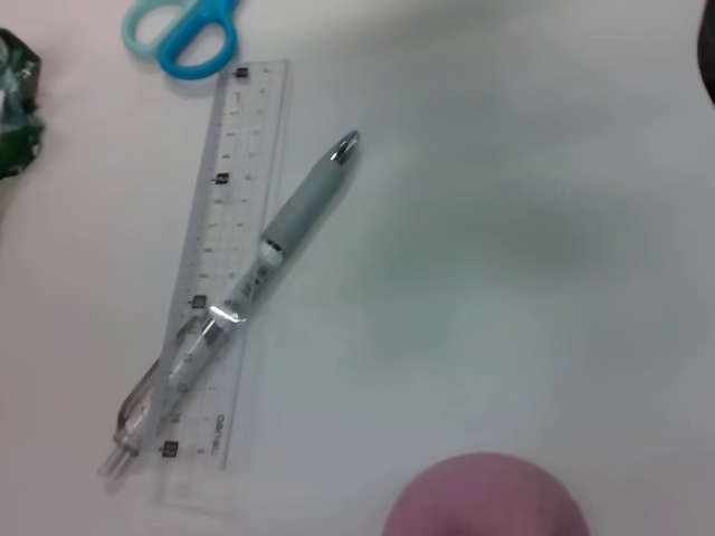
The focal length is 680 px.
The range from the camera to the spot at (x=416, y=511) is 213 mm.
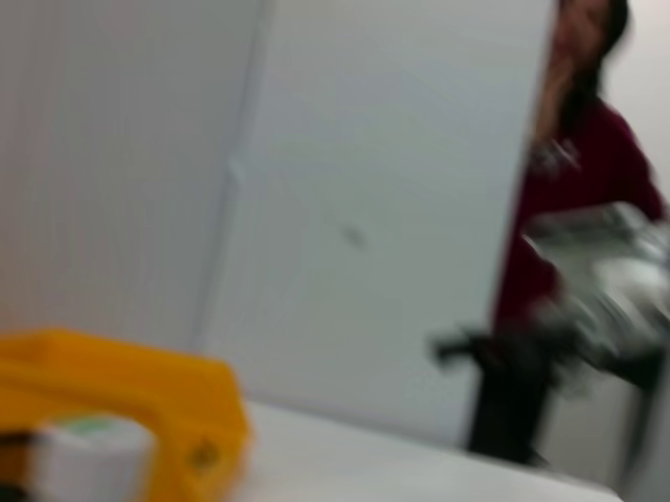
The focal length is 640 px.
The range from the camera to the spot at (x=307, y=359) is 899 mm.
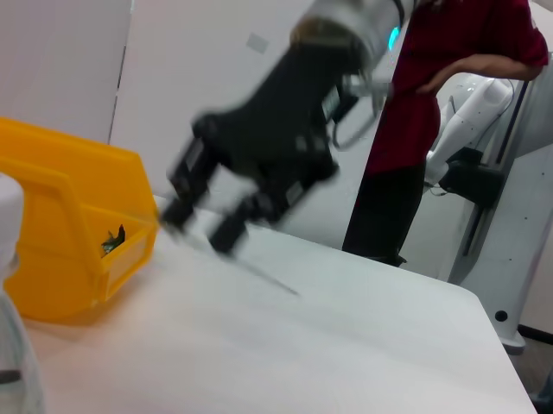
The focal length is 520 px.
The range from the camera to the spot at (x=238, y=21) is 768 mm.
